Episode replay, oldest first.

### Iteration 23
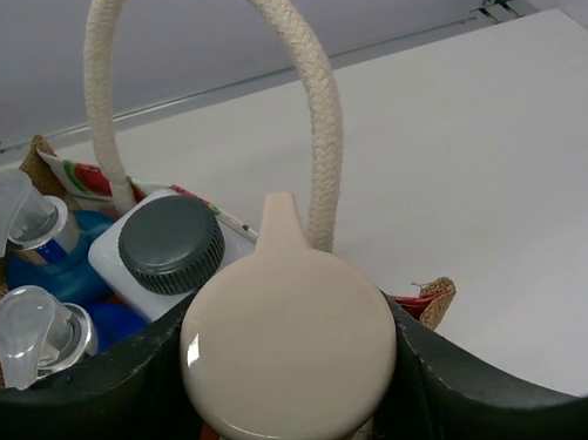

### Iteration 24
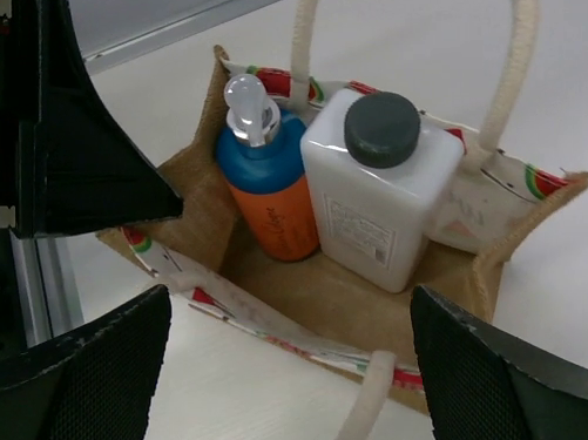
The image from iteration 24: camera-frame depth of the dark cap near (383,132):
8.3 inches.
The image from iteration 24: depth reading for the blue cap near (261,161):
10.1 inches.
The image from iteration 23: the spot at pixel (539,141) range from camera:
16.1 inches.
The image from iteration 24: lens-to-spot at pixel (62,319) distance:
15.3 inches.
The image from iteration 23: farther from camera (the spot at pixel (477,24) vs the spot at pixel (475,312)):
The spot at pixel (477,24).
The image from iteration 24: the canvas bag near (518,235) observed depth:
8.8 inches.
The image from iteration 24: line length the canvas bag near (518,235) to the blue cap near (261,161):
5.4 inches.
